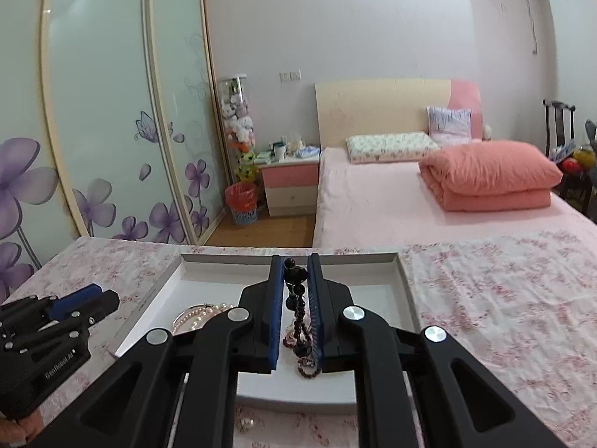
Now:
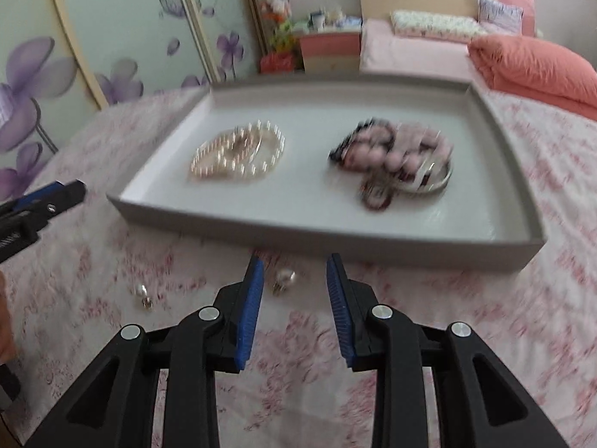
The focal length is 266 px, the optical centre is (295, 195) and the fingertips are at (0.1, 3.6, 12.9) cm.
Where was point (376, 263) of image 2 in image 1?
[307, 413]
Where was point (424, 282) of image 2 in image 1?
[343, 423]
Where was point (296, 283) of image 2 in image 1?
[254, 426]
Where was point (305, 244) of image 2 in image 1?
[257, 404]
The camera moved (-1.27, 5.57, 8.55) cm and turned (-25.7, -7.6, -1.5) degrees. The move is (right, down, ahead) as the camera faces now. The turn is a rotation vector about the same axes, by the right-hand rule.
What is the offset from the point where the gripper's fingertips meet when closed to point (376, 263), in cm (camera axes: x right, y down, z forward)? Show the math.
In image 1: (307, 413)
Lens distortion: too large to triangulate
Depth ≈ 14.4 cm
Right of the camera ≈ 4.6 cm
Down from the camera ≈ 3.9 cm
From the fingertips = (right, down, depth) − fingertips = (4.6, 3.9, 14.4) − (0.1, 3.6, 12.9) = (4.5, 0.3, 1.5) cm
Between the fingers? maybe
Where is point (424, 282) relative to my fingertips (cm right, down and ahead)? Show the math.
In image 1: (343, 423)
Lens distortion: too large to triangulate
Depth ≈ 13.6 cm
Right of the camera ≈ 7.5 cm
Down from the camera ≈ 5.1 cm
From the fingertips = (right, down, depth) − fingertips = (7.5, 5.1, 13.6) − (0.1, 3.6, 12.9) = (7.4, 1.5, 0.7) cm
Between the fingers? no
